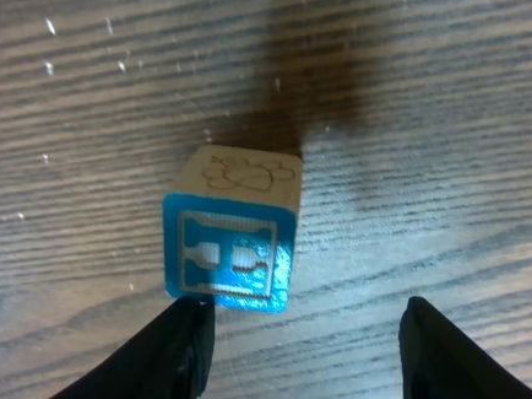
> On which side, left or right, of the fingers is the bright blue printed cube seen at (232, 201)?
left
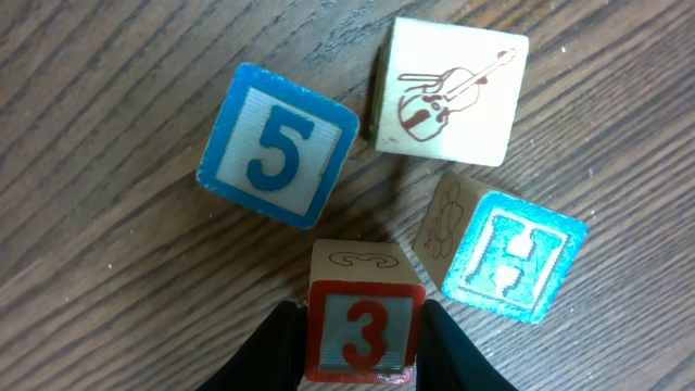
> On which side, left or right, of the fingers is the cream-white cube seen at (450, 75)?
right
